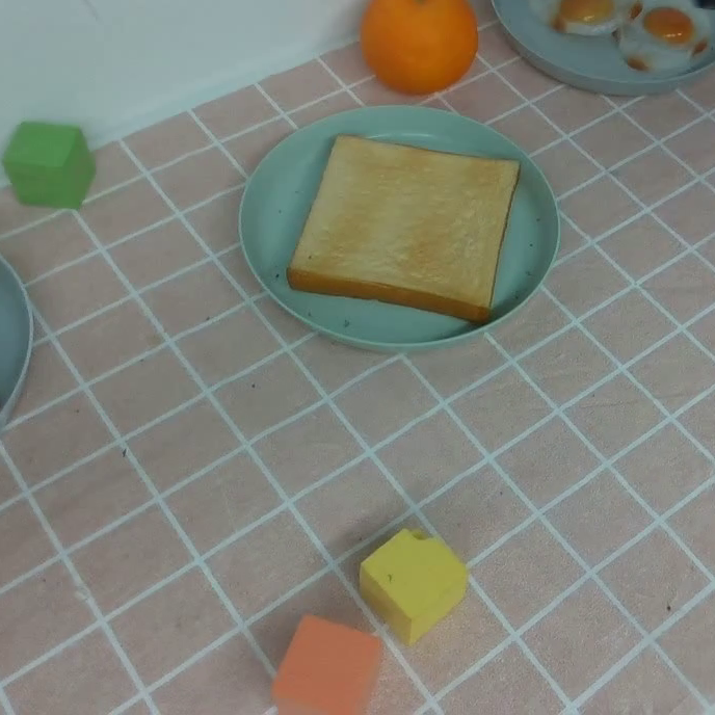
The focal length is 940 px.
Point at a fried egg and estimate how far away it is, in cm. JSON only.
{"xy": [665, 32], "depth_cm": 70.1}
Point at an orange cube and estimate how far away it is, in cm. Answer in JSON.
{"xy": [333, 659], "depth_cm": 39.4}
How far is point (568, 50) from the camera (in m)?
0.713
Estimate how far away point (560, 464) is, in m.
0.506
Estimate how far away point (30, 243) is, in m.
0.563
